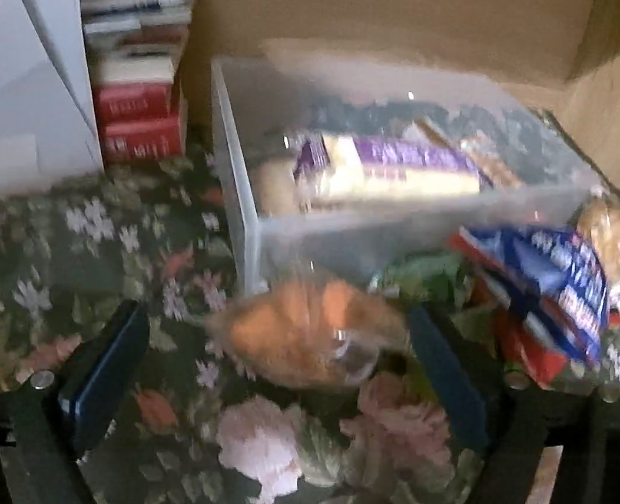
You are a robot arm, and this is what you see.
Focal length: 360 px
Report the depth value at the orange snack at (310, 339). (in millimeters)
around 130 mm

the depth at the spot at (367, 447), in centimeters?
around 14.6 cm

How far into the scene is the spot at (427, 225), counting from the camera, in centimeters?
around 16.2 cm

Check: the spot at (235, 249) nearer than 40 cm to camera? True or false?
true

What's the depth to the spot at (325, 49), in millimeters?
around 307 mm

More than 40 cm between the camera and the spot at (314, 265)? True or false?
false

